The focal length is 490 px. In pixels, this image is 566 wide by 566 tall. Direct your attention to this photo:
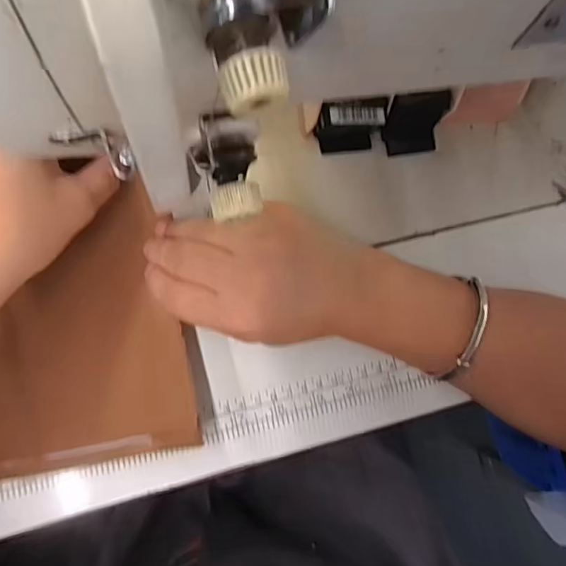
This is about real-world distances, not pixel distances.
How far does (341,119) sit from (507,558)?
1056 mm

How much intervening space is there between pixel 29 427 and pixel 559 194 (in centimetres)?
37.7

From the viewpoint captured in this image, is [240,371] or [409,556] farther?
[409,556]

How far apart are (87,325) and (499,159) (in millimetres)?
298

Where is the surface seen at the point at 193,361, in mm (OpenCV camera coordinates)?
(-56, 48, 304)

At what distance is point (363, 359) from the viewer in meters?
0.321

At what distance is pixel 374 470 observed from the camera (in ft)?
1.589

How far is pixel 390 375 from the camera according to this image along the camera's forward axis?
0.323m

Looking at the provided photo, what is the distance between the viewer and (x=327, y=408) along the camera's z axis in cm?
31.4

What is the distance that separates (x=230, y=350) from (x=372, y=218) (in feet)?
0.419

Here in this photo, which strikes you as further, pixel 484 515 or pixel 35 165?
pixel 484 515

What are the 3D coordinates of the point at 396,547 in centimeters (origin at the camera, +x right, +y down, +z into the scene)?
(10.3, 24.1, 46.9)

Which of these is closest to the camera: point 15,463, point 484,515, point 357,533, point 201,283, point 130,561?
point 201,283

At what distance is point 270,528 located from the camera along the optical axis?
0.459 m

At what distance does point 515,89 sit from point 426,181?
0.259 feet

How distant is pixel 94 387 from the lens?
0.955 feet

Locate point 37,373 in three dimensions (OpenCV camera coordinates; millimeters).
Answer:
(-148, 54, 288)

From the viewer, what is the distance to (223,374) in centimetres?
30.7

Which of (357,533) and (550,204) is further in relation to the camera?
(357,533)

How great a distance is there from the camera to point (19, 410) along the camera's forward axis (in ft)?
0.935

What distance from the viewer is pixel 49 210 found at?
22.7 centimetres

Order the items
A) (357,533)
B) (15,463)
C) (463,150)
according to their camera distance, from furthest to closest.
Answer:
1. (357,533)
2. (463,150)
3. (15,463)

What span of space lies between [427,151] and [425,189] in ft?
0.086
